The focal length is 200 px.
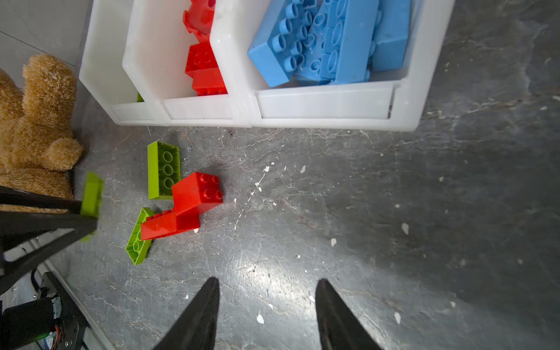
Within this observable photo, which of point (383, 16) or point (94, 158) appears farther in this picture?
point (94, 158)

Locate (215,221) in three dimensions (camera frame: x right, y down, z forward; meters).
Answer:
(-0.062, 0.047, 0.218)

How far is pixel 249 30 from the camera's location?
13.8 cm

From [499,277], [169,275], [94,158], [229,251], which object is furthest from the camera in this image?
[94,158]

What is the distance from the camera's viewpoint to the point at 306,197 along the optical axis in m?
0.172

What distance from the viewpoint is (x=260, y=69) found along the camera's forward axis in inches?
5.72

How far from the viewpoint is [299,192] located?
0.576 feet

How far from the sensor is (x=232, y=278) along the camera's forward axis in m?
0.199

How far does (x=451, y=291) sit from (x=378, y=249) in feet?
0.145

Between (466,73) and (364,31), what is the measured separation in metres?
0.077

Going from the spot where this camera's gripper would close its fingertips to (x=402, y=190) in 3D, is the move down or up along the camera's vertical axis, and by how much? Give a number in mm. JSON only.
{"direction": "up", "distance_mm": 41}

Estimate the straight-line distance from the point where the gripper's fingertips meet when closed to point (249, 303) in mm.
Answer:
113

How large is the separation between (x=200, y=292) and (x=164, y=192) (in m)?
0.184

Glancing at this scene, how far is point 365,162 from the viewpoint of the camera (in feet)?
0.504

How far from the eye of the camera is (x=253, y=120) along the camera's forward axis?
166 mm

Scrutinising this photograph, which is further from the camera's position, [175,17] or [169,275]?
[169,275]

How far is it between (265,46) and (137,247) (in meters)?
0.275

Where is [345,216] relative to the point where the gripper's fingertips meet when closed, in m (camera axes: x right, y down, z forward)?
(0.058, -0.020, 0.061)

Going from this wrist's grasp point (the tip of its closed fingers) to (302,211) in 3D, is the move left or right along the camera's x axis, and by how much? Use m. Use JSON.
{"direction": "right", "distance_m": 0.026}

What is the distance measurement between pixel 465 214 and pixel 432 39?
10.0 centimetres

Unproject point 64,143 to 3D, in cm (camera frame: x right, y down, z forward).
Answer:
(-38.1, -5.5, 36.0)

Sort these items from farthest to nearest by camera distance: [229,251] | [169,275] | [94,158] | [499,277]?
[94,158]
[169,275]
[229,251]
[499,277]

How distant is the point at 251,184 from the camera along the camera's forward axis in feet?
0.657

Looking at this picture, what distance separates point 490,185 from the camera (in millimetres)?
119

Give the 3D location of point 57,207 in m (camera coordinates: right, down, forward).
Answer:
(-0.224, 0.032, 0.205)

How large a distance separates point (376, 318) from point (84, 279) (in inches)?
18.05

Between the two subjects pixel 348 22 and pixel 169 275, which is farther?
pixel 169 275
